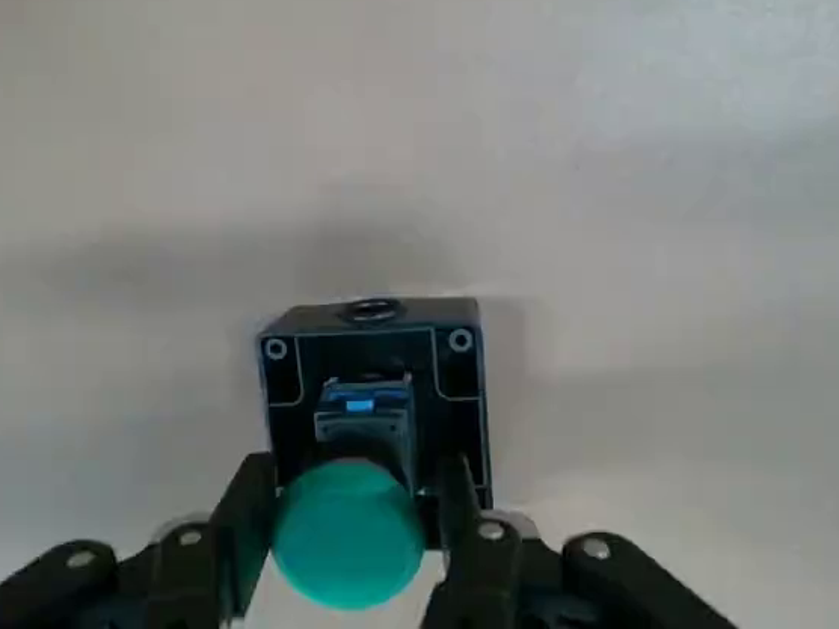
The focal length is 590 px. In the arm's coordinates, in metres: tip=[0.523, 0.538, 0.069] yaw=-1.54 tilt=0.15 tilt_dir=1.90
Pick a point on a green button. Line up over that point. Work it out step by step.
Green button: pixel (350, 536)
Spot straight below the gripper: (359, 474)
Offset right in the image ≈ 0.003 m
Offset up in the image ≈ -0.002 m
Image right, in the arm's axes = (cos(yaw), sin(yaw)) = (cos(-1.54), sin(-1.54)) = (0.031, -1.000)
Image up, in the arm's axes = (-sin(yaw), cos(yaw)) = (1.000, 0.031)
Move = offset right × image right + offset up × image up = 0.003 × (0.031, -1.000) + (-0.002) × (1.000, 0.031) = (-0.002, -0.003) m
Goal = tip + move = (0.523, 0.538) + (-0.002, -0.003) = (0.521, 0.535) m
Distance to move = √((-0.002)² + (-0.003)²) = 0.004 m
Lined up before moving (within 0.02 m)? 0.004 < 0.02, so yes
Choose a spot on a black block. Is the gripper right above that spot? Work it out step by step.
Black block: pixel (374, 344)
Spot straight below the gripper: (359, 474)
Offset right in the image ≈ 0.000 m
Offset up in the image ≈ 0.028 m
Image right, in the arm's axes = (cos(yaw), sin(yaw)) = (cos(-1.54), sin(-1.54)) = (0.031, -1.000)
Image up, in the arm's axes = (-sin(yaw), cos(yaw)) = (1.000, 0.031)
Move = offset right × image right + offset up × image up = 0.000 × (0.031, -1.000) + 0.028 × (1.000, 0.031) = (0.028, 0.001) m
Goal = tip + move = (0.523, 0.538) + (0.028, 0.001) = (0.551, 0.539) m
Distance to move = √(0.028² + 0.001²) = 0.028 m
Lined up (within 0.02 m)? 0.028 ≥ 0.02, so no
